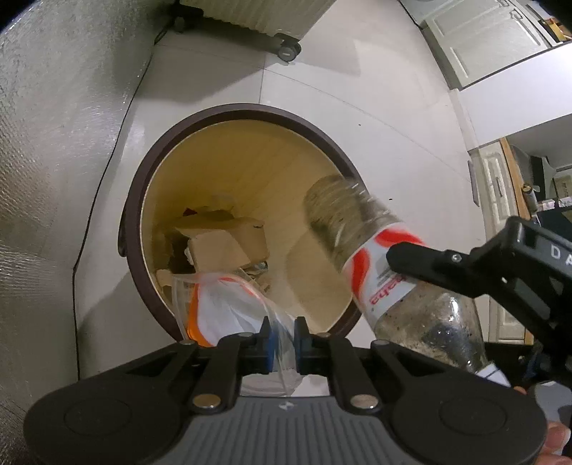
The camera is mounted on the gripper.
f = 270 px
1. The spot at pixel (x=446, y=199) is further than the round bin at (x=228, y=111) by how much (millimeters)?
around 666 millimetres
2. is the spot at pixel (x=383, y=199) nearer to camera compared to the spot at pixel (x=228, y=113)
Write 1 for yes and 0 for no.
0
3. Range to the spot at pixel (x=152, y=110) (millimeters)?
around 416 millimetres
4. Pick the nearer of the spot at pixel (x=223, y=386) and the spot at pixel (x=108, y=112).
the spot at pixel (x=223, y=386)
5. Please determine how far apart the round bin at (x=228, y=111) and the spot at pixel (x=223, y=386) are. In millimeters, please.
around 222 millimetres
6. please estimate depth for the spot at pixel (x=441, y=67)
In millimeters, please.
around 1208 millimetres
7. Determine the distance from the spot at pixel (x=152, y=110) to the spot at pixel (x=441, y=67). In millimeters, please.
around 1849 millimetres
